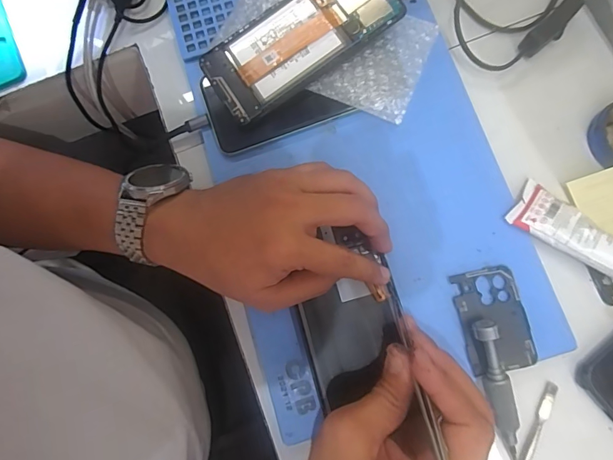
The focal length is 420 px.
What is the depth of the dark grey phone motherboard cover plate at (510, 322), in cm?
30.7
